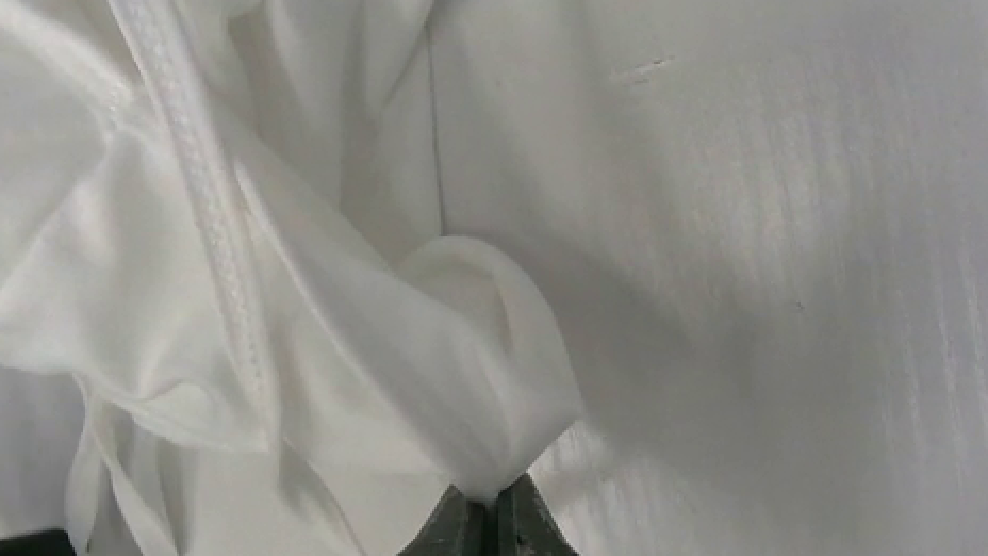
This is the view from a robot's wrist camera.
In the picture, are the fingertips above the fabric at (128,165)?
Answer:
no
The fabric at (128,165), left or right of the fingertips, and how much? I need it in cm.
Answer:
left by 7.9
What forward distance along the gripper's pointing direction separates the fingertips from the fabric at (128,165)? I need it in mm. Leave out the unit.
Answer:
68
